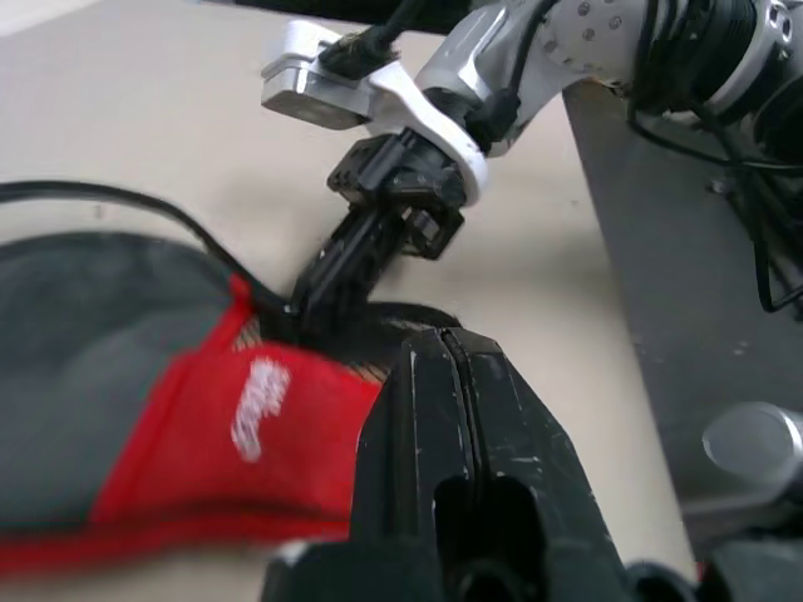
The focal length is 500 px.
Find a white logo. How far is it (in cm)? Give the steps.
Location: (260, 400)
Edge pixels: (242, 458), (273, 362)
Size in pixels = √((273 − 242)² + (458 − 362)²) = 101 px
True size ≈ 4.0 cm
Depth = focal length × true size / size in pixels = 500 × 4.0 / 101 = 19.8 cm
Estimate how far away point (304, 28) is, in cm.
19.4
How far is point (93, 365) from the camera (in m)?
0.22
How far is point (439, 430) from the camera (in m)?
0.06
